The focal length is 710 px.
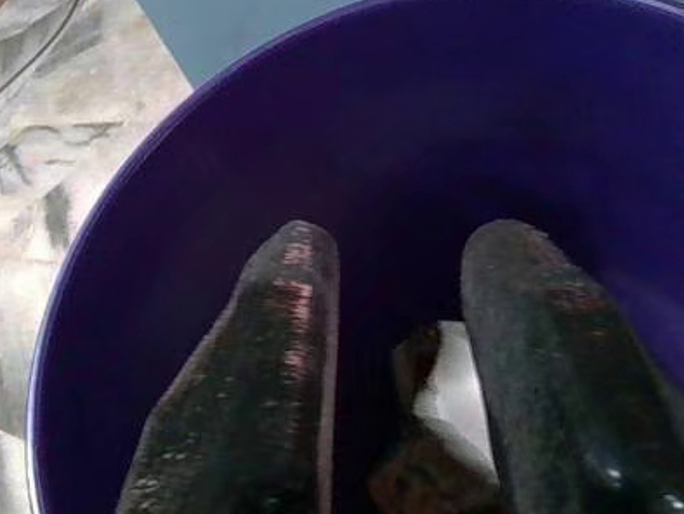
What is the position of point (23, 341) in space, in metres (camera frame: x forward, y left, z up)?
(1.090, 0.489, -0.127)

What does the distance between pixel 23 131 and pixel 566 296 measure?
1.49 meters

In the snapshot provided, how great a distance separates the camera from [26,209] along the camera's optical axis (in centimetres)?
125.4

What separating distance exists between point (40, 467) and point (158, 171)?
12.5 cm

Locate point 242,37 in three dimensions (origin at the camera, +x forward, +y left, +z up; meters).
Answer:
(0.383, 0.056, 0.122)

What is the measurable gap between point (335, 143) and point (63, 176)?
3.493 feet

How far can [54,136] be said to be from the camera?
134.3 centimetres

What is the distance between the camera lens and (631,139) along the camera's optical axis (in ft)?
0.97

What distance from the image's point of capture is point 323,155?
13.32 inches

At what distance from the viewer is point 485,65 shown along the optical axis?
30.2 cm

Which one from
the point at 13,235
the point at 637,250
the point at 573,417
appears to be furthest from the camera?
the point at 13,235

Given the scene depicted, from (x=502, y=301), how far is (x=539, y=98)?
0.819 feet

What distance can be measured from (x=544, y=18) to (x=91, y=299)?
0.683 ft

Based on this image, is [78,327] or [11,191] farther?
[11,191]

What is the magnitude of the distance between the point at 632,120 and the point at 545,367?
25.1 cm

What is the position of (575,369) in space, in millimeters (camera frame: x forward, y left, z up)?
(65, -21, -10)

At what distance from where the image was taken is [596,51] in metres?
0.27

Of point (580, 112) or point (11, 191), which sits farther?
point (11, 191)

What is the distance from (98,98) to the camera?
1359 millimetres

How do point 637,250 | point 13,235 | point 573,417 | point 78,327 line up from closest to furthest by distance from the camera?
point 573,417, point 78,327, point 637,250, point 13,235

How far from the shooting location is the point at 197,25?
15.07 inches

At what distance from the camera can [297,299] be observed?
0.245 ft

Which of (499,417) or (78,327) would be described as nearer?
(499,417)
